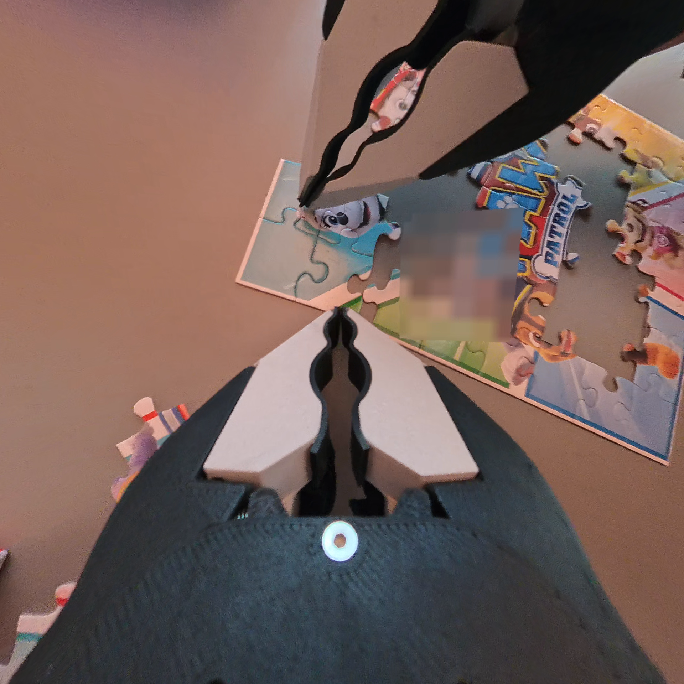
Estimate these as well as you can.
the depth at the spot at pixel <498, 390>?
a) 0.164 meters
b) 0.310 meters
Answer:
a
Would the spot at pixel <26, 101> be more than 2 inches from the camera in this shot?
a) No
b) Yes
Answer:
b
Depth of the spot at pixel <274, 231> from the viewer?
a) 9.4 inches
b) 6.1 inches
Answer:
b
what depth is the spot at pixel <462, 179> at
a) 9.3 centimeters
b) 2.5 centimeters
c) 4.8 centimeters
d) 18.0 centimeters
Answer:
d
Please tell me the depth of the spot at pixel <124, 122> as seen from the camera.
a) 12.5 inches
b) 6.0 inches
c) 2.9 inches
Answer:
b
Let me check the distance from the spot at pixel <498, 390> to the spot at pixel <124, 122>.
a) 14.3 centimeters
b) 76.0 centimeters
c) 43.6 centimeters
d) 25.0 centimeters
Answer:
d
